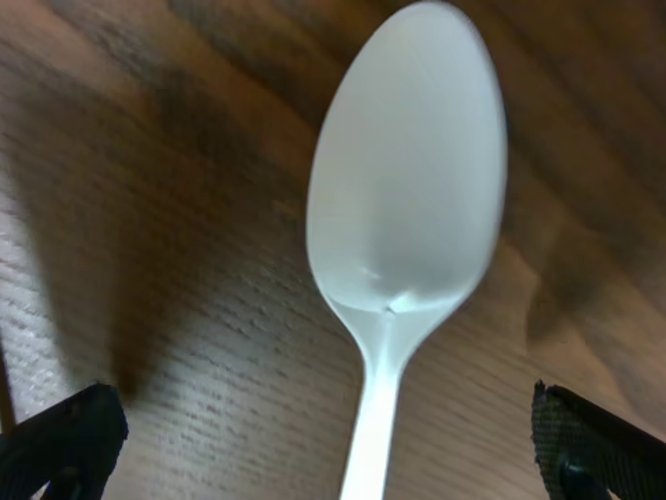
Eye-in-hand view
the spoon at <410, 171> relative offset (hand frame) - right 1.7 cm, up 4.8 cm, forward 1.2 cm
fingers to the white handle at <369, 446> forward along the gripper's pointing direction - 1.2 cm
L/R offset from the jaws to the white handle at <369, 446> - right 1.3 cm
hand-cam up/down offset from the gripper's centerline to the white handle at <369, 446> - down 2.5 cm
